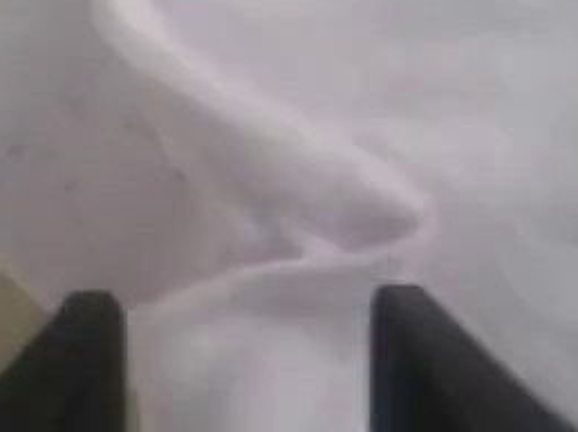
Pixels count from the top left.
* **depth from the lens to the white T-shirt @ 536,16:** 174 mm.
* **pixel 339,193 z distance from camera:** 171 mm.
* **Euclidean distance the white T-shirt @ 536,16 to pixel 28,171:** 92 mm.
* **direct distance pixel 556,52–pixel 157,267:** 75 mm.
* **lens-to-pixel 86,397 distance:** 106 mm.
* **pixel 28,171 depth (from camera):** 198 mm.
